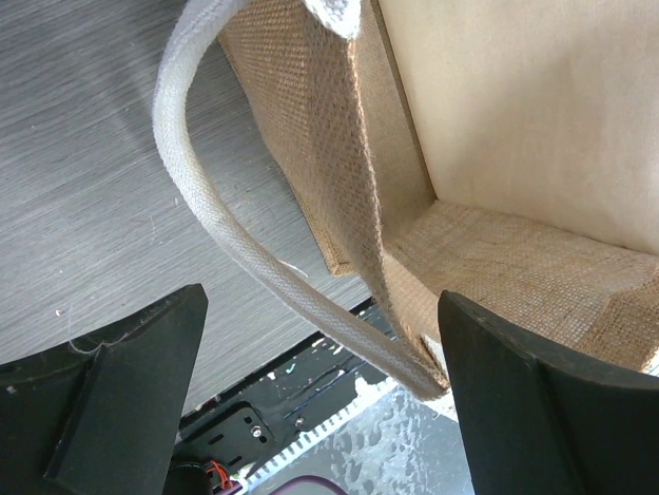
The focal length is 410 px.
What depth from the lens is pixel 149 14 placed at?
0.887 ft

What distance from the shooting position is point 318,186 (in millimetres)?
131

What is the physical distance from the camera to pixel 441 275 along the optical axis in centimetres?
31.6

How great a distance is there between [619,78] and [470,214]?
0.477 ft

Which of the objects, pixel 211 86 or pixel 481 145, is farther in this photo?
pixel 481 145

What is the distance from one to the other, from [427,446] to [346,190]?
56.6 centimetres

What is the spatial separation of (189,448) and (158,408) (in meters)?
0.336

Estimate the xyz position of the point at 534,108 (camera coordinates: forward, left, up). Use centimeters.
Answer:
(29.0, -14.5, 9.8)

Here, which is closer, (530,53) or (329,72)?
(329,72)

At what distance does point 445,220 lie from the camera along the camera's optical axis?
1.195 ft

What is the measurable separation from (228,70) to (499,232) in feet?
0.794

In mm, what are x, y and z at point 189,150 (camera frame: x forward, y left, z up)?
(199, 68, 47)

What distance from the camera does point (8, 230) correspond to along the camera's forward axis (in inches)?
10.92

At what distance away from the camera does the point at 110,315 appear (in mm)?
325

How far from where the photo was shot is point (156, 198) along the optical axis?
12.28 inches

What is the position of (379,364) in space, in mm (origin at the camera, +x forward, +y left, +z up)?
(170, -20, -48)

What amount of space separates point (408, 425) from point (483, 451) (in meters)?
0.472

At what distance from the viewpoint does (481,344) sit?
0.357 ft

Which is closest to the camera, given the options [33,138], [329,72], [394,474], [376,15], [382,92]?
[329,72]

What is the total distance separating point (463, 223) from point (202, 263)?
0.224 meters

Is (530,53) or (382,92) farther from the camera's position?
(382,92)

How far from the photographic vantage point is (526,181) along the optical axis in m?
0.316

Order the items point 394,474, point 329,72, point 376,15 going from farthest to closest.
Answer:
point 394,474, point 376,15, point 329,72
